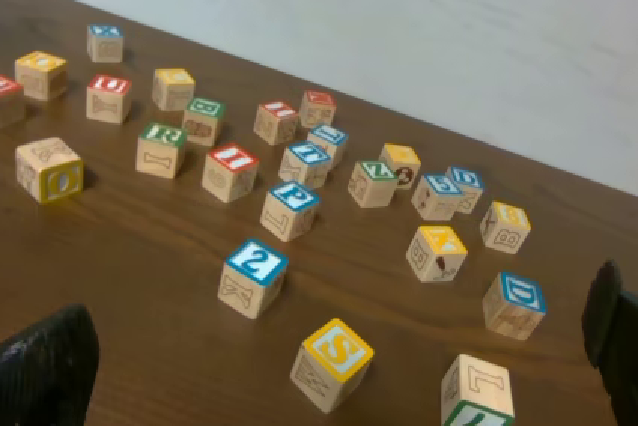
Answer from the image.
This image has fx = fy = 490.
As seen in the photo, from the butterfly block @ x=515, y=309 the gripper is off to the left.
If the robot picked up the cube @ x=47, y=161, it would carry it to the butterfly block @ x=515, y=309 by moving it to the right in the frame.
Looking at the image, the butterfly block @ x=515, y=309 is positioned relative to the cube @ x=47, y=161 in this vertical direction: down.
